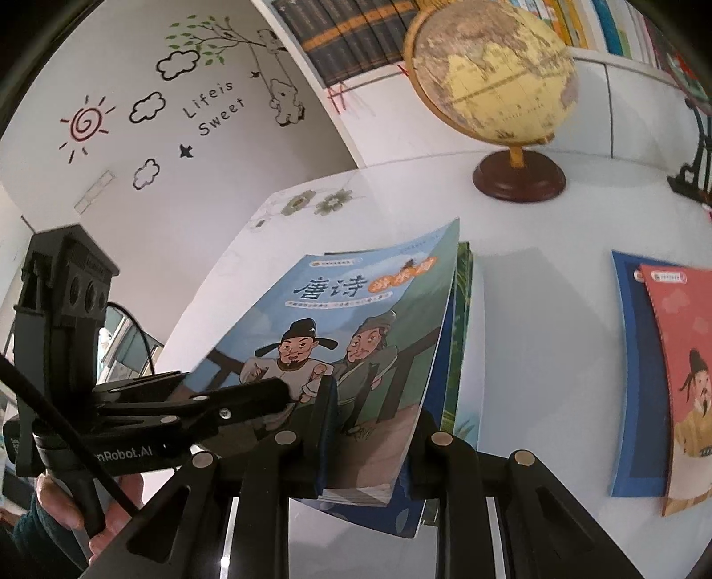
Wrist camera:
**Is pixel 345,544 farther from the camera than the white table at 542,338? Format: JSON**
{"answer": false}

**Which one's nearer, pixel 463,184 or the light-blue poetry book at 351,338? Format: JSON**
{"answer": "light-blue poetry book at 351,338"}

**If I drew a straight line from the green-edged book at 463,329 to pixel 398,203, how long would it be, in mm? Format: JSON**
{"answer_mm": 259}

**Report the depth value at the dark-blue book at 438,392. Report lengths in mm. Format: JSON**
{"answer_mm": 159}

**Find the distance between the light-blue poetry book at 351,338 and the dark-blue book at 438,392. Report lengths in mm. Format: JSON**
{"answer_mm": 64}

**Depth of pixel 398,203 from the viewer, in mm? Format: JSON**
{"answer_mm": 376}

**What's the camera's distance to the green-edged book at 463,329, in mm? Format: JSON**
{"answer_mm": 185}

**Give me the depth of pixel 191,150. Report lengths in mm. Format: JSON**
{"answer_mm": 1065}

